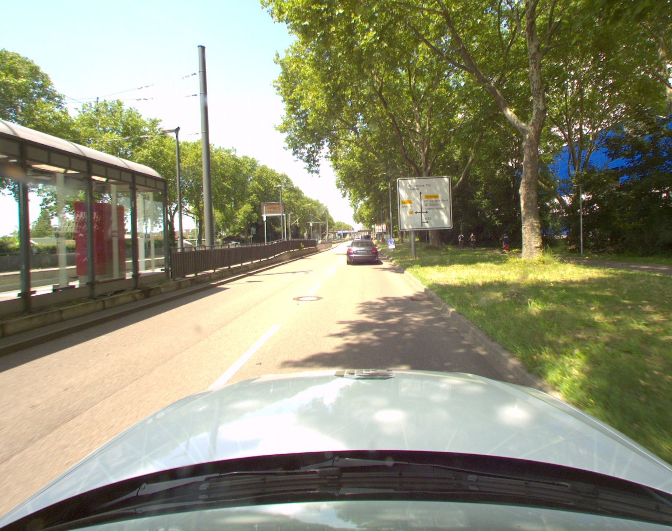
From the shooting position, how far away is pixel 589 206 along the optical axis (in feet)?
79.9

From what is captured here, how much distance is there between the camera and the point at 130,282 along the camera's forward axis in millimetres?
8849

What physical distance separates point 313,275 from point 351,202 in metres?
59.3

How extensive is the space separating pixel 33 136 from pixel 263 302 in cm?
539

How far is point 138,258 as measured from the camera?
29.4 feet

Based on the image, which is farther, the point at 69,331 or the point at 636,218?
the point at 636,218

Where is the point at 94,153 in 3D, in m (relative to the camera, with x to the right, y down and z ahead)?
(-5.39, -2.50, 8.13)

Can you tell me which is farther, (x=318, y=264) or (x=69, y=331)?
(x=318, y=264)

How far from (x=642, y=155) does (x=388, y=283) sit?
18.9 m

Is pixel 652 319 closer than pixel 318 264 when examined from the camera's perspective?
Yes

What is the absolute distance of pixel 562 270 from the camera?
430 inches

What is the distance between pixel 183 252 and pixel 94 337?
5268 mm

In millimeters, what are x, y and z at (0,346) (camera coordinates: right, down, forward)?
(-4600, 1071, 5330)

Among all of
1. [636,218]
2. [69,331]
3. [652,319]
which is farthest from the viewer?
[636,218]

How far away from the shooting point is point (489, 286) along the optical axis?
8.50 meters

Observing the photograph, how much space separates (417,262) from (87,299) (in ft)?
43.6

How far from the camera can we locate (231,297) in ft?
32.7

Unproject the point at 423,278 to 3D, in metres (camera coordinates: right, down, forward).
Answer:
(2.83, 0.41, 11.27)

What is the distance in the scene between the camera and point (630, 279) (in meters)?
9.05

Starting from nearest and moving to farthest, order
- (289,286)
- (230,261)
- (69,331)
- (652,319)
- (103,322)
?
1. (652,319)
2. (69,331)
3. (103,322)
4. (289,286)
5. (230,261)

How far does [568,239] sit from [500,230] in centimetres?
1534

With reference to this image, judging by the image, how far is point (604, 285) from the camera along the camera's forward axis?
779 centimetres

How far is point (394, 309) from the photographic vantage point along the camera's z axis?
24.8ft
